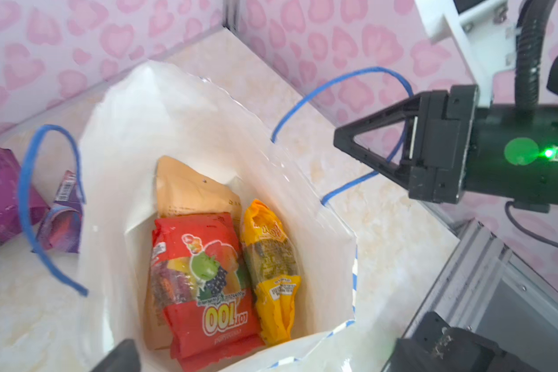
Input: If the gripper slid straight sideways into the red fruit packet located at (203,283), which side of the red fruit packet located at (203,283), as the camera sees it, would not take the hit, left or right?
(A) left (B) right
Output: A
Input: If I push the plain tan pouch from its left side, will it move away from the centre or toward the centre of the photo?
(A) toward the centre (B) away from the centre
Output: A
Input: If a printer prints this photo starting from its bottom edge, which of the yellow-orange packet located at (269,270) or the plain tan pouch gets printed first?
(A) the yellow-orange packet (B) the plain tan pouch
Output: A
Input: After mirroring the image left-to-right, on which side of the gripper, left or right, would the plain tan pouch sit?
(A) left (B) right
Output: B
